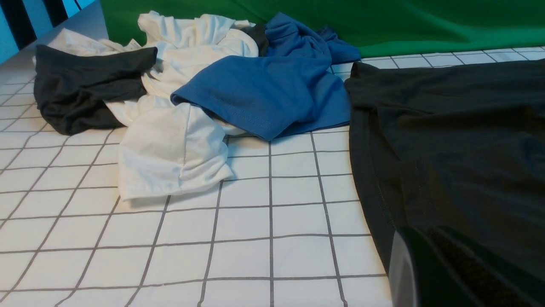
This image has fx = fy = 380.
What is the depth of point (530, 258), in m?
0.281
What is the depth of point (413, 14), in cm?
58.9
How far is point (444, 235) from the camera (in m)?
0.108
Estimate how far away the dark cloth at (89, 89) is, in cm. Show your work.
Actual span ≈ 14.1 cm
Endpoints: (34, 89), (145, 91)
Apparent span = √((145 − 34)² + (91 − 89)²) = 111 px
Distance from the camera = focal length × actual span / apparent span = 380 × 14.1 / 111 = 48.3 cm
